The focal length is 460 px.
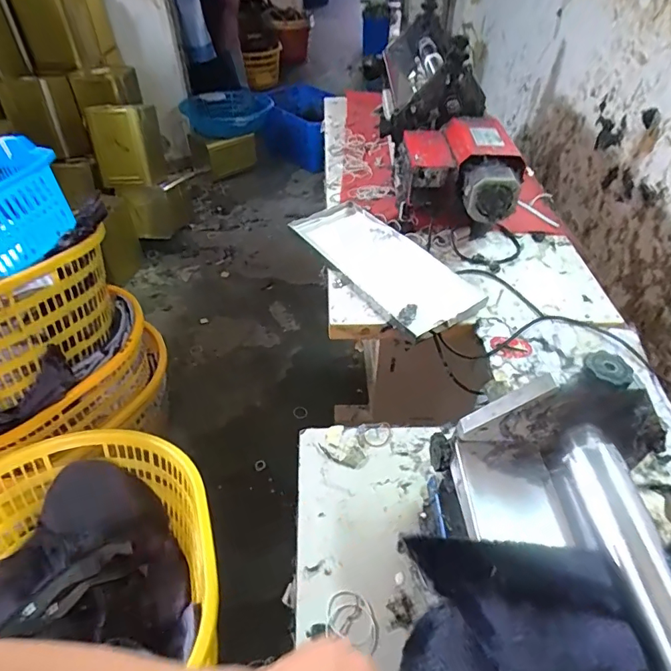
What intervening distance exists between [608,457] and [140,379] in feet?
3.86

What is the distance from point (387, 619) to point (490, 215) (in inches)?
28.22

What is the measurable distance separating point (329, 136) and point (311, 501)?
119.3cm

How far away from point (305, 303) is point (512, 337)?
1.30 meters

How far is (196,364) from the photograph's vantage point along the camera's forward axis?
1790mm

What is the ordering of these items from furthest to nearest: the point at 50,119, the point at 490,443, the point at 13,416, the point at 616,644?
the point at 50,119 → the point at 13,416 → the point at 490,443 → the point at 616,644

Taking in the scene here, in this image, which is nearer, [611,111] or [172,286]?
[611,111]

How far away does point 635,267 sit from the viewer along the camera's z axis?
1.15 m

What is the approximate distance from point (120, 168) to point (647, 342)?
1899 mm

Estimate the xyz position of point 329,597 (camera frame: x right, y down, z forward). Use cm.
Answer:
(-0.7, 30.7, 54.4)

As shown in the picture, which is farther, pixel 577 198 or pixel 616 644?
pixel 577 198

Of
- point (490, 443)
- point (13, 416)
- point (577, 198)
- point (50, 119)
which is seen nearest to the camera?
point (490, 443)

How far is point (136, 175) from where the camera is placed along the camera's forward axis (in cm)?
198.6

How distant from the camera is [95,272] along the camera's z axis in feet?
3.65

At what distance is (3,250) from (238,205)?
1806 millimetres

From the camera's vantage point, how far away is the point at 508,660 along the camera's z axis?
0.36m

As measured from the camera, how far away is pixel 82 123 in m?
1.79

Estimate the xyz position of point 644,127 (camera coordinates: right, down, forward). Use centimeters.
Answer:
(75.6, -50.8, 113.6)

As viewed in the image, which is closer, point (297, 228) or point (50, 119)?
point (297, 228)

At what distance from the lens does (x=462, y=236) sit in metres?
1.04

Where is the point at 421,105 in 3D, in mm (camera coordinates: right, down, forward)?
(200, -533, 1079)

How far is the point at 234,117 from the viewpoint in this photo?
2.66 m

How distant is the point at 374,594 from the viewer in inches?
21.60
